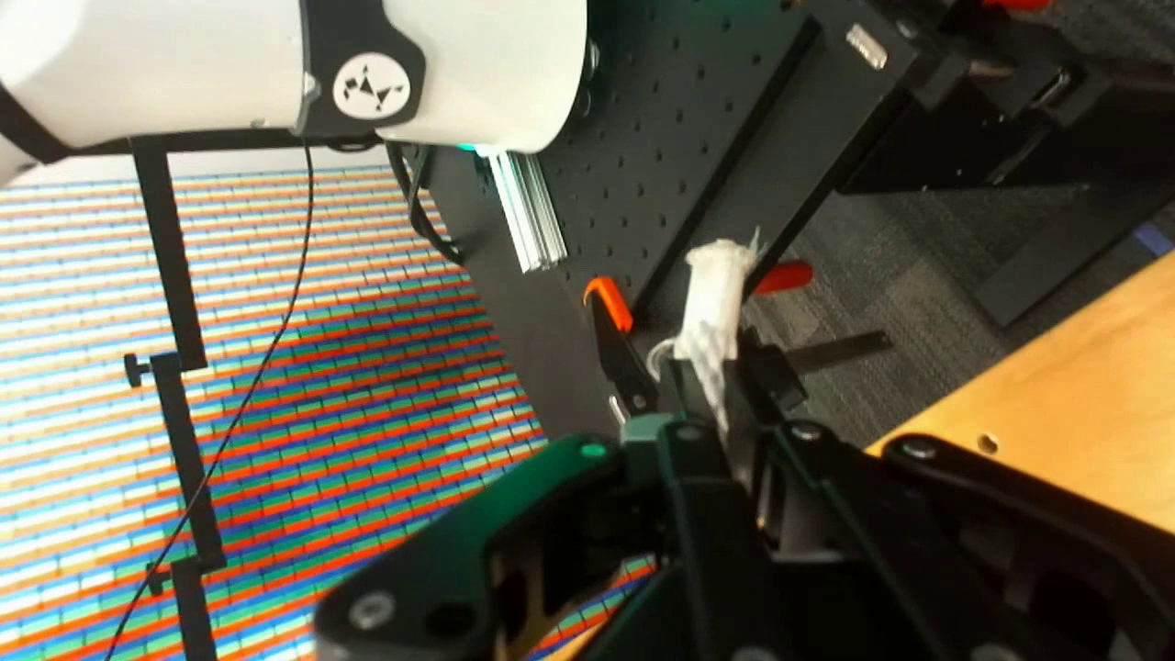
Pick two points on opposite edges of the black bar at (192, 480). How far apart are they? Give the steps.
Physical size: about 24.7 cm
Endpoints: (163, 353), (212, 568)
Size in the image = sqrt((212 - 163)^2 + (568 - 353)^2) = 221 px
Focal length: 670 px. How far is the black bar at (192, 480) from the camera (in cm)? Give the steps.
Distance = focal length * physical size / size in the image = 670 * 24.7 / 221 = 74.9 cm
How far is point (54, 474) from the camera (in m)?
1.07
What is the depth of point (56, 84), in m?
0.28
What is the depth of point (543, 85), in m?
0.38
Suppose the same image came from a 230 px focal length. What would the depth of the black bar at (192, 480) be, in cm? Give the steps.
Distance = focal length * physical size / size in the image = 230 * 24.7 / 221 = 25.7 cm
